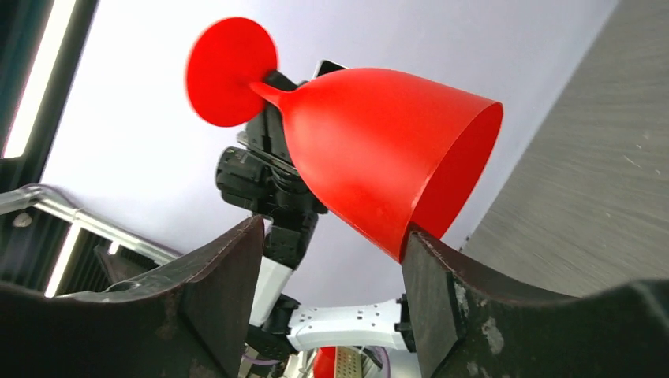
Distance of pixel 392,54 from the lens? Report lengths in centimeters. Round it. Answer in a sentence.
The distance between the lens and pixel 392,54 is 73 centimeters.
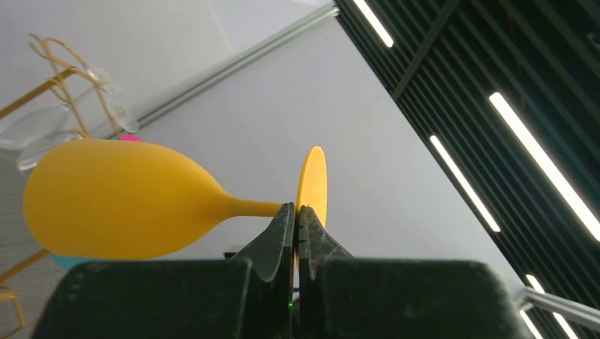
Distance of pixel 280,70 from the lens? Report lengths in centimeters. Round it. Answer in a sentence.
The distance between the lens and pixel 280,70 is 98 centimeters.
